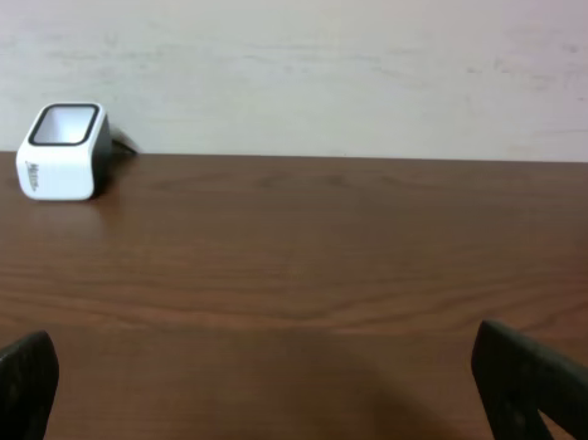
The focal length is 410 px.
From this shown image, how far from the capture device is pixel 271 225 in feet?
1.481

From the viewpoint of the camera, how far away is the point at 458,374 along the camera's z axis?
299 millimetres

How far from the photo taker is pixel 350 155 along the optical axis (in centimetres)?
62.9

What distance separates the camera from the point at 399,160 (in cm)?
62.5

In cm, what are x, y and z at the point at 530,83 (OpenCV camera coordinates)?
(32.5, -18.9, 59.1)

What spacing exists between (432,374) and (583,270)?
0.223 m

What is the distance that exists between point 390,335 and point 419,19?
1.365 ft

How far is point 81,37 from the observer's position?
0.514 m

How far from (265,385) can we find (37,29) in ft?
1.757

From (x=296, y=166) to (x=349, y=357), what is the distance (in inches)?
13.26

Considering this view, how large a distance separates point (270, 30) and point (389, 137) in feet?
0.757

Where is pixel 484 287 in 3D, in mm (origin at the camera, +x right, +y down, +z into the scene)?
(170, 61, 384)

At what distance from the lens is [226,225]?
1.463 ft

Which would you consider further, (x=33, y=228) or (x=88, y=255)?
(x=33, y=228)

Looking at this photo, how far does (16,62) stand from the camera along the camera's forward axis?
1.716 feet

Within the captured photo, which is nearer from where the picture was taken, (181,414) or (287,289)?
(181,414)

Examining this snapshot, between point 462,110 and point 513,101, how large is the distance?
69 mm

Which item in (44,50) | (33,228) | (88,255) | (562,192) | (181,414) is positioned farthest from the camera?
(562,192)

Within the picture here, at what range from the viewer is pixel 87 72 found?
0.538 metres

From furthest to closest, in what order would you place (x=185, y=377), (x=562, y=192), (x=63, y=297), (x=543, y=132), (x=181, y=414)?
(x=543, y=132) > (x=562, y=192) > (x=63, y=297) > (x=185, y=377) > (x=181, y=414)

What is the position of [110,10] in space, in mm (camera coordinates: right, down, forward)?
(-236, -270, 501)

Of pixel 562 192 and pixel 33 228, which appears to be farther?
pixel 562 192

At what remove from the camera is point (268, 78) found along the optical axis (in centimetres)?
56.2
